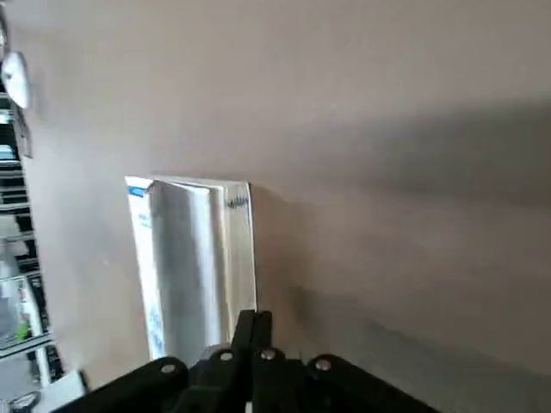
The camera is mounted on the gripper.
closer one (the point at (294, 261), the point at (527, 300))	The point at (527, 300)
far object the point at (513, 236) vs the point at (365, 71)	The point at (365, 71)
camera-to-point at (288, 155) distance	17.3 cm
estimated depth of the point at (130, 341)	45.4 cm
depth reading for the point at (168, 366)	10.2 cm
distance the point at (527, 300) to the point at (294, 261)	10.4 cm
